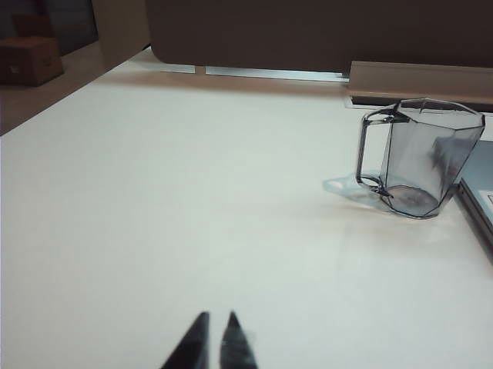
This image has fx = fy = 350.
lateral delta fingertips to the laptop @ (474, 192)
Give it in centimetres. Answer in JSON. Count left as positive. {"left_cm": -23.4}
Is the handle @ (377, 190) further left than the gripper is? Answer in JSON. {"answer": false}
the depth at the laptop @ (474, 192), in centimetres? Answer in JSON. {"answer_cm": 36.0}
